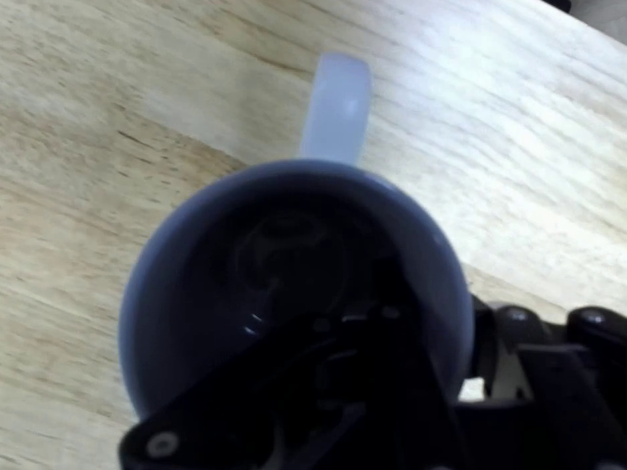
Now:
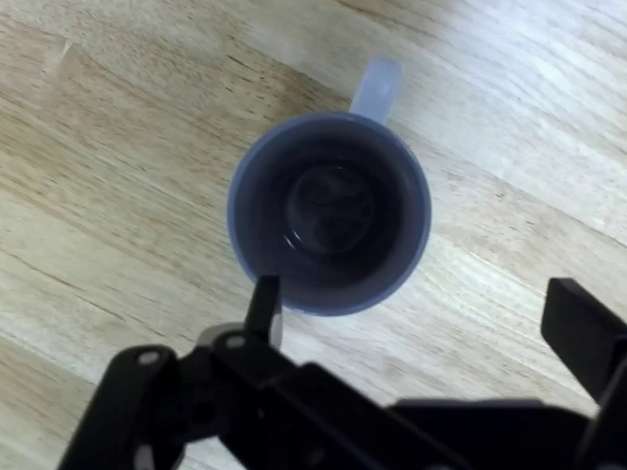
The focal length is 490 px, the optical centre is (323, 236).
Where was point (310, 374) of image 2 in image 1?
on the gripper
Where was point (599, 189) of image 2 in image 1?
[581, 269]
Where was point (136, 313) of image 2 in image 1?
[32, 453]
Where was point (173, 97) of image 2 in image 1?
[51, 187]
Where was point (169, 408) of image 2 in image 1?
on the gripper
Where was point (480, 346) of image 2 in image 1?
hidden
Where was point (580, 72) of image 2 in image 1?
[557, 133]
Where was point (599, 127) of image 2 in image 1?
[580, 197]
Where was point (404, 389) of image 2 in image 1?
out of view
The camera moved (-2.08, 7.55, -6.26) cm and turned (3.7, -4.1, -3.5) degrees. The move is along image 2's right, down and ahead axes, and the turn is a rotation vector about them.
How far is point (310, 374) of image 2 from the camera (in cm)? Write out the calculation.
In image 1: it moves with the camera, so can't triangulate
Estimated depth ≈ 9.6 cm
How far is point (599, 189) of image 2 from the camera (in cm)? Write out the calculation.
In image 1: (581, 269)
Lens distortion: small
Without the rotation = (581, 269) rotated by (-3.7, 4.1, 3.5) degrees = (626, 321)
Shift in y = 321 − 189 = 132 px
Pixels from centre = 321 − 236 = 85 px
Depth = (focal length × move down − pixels from centre × move ahead) / shift = (490 × 7.55 − 85 × (-6.26)) / 132 = (3699.5 − (-532.1)) / 132 = 4231.6 / 132 = 32.1 cm
